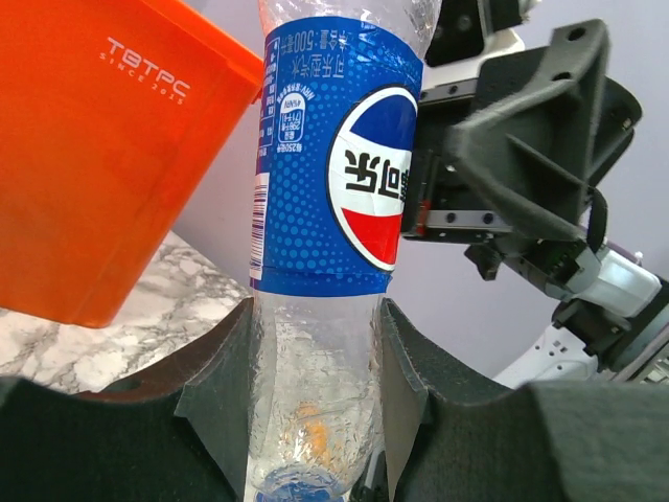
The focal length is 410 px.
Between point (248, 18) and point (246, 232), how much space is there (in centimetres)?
42.0

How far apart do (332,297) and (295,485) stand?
0.063 m

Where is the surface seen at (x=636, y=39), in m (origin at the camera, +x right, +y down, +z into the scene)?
(0.473, -0.344, 0.643)

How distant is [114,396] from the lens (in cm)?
6.3

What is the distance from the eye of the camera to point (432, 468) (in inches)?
2.50

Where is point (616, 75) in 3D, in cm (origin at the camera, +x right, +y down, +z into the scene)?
(45.2, -29.3, 65.8)

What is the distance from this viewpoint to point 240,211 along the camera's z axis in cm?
85.5

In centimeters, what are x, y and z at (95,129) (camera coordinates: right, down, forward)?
(-23.1, -12.1, 38.7)

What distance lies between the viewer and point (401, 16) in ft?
0.374

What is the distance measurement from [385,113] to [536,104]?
0.254ft

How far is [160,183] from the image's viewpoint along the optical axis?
0.433 meters

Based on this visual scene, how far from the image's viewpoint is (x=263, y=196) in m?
0.121

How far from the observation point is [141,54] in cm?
36.6

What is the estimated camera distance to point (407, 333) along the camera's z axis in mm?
108

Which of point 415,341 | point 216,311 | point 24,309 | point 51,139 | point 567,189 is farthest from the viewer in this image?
point 216,311

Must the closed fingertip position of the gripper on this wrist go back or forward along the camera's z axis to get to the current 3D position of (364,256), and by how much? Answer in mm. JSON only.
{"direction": "back", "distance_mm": 30}

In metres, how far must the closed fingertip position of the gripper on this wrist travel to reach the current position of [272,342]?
0.030

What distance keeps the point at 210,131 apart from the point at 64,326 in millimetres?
294

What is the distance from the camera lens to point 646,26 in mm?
637

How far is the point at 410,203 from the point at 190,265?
64.6 centimetres

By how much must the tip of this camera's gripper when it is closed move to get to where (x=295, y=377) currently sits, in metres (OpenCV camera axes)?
(-0.006, 0.017, -0.026)

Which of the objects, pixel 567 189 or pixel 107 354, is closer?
pixel 567 189

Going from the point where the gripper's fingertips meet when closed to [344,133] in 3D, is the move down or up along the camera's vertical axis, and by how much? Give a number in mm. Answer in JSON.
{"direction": "up", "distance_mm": 52}

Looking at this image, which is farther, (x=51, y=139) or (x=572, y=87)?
(x=51, y=139)

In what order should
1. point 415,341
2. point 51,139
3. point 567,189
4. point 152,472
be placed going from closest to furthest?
point 152,472
point 415,341
point 567,189
point 51,139

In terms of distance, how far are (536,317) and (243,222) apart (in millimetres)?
602

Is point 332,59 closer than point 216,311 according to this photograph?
Yes
